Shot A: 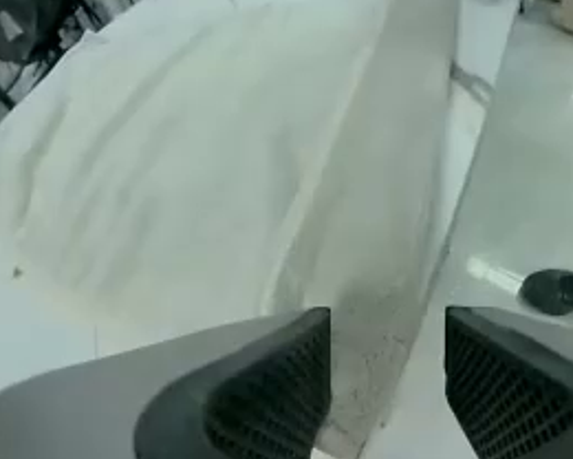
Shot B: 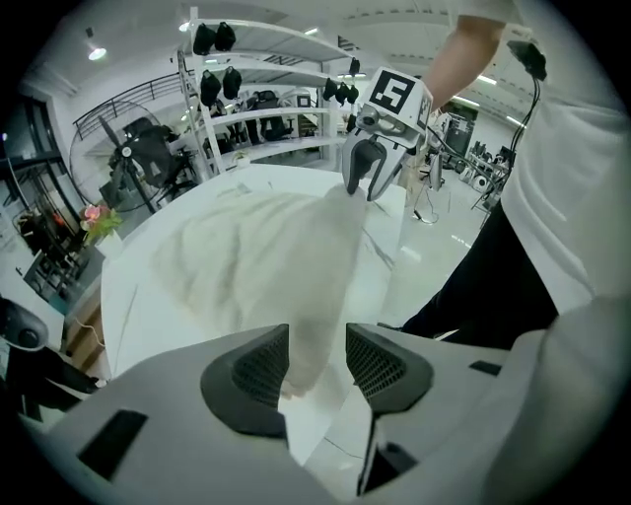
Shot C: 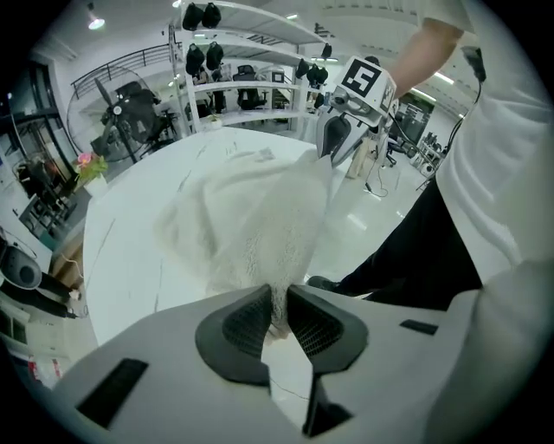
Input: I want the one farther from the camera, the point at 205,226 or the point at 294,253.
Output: the point at 205,226
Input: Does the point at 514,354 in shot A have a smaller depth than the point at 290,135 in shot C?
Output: yes
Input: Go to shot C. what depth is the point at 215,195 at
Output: around 8.8in
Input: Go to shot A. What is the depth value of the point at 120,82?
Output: around 14.1in
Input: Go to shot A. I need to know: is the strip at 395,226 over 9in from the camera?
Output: no
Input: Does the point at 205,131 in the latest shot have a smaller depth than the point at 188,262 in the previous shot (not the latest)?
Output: no
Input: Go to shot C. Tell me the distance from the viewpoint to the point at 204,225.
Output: around 7.2in
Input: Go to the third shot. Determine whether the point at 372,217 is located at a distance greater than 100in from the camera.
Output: no
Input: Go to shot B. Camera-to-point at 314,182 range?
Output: around 15.6in
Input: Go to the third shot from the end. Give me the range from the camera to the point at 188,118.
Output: around 9.8in
